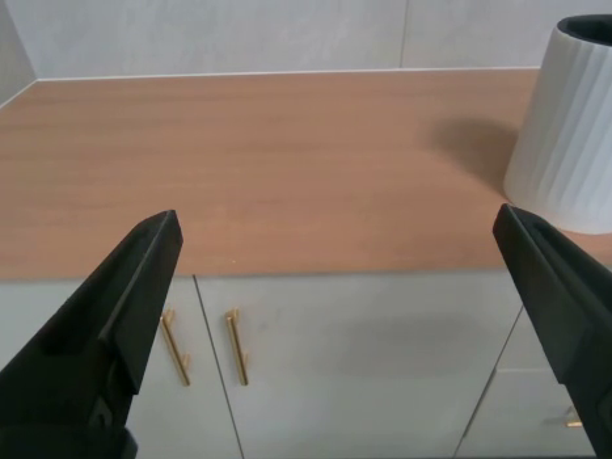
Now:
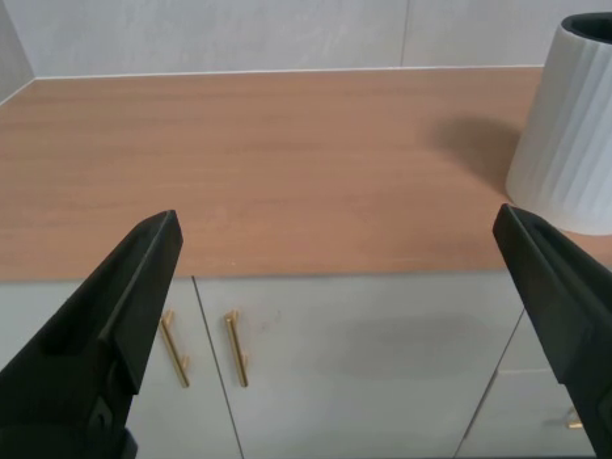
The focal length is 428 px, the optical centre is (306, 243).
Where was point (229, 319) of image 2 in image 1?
[230, 317]
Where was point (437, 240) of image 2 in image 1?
[435, 239]
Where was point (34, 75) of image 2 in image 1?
[36, 76]
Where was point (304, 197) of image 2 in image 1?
[304, 197]
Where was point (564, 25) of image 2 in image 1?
[559, 27]
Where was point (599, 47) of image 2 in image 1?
[594, 49]
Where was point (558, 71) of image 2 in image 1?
[555, 72]
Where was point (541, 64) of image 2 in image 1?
[538, 66]
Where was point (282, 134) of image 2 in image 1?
[282, 135]
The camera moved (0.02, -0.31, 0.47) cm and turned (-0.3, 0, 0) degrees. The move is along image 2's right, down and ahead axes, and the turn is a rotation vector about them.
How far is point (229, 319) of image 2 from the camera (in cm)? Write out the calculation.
Match in image 1: (230, 317)
Lens distortion: small
With the camera's turn undone = (230, 317) rotated by (0.3, 0, 0) degrees = (230, 315)
Parallax in y = 315 - 319 = -4 px, too small to triangulate
Estimated depth ≈ 47.8 cm
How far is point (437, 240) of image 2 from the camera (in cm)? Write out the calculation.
Match in image 1: (435, 239)
Lens distortion: small
With the camera's turn undone = (435, 239) rotated by (0.3, 0, 0) degrees = (435, 237)
Parallax in y = 237 - 240 = -3 px, too small to triangulate
Estimated depth ≈ 45.5 cm
